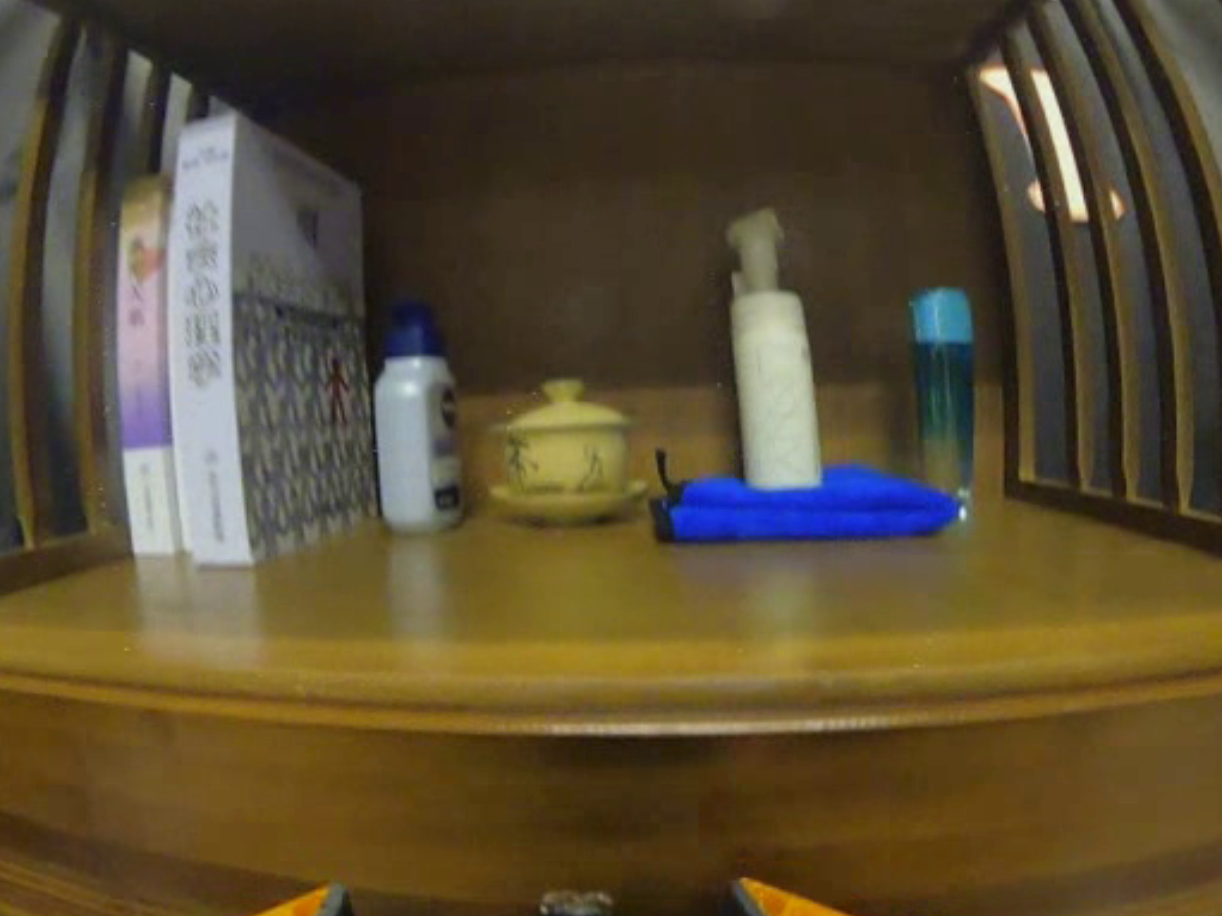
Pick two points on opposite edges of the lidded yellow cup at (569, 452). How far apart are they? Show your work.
Actual size: about 6.8 cm
Edge pixels: (496, 452), (630, 452)
Apparent size = 630 - 496 = 134 px
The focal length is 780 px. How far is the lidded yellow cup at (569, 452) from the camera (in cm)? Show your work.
Distance from the camera = focal length * actual size / apparent size = 780 * 6.8 / 134 = 39.6 cm
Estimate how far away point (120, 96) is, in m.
0.322
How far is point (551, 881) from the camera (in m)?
0.181
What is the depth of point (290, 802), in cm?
19.1
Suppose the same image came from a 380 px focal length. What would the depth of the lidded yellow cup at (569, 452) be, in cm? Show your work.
Distance from the camera = focal length * actual size / apparent size = 380 * 6.8 / 134 = 19.3 cm
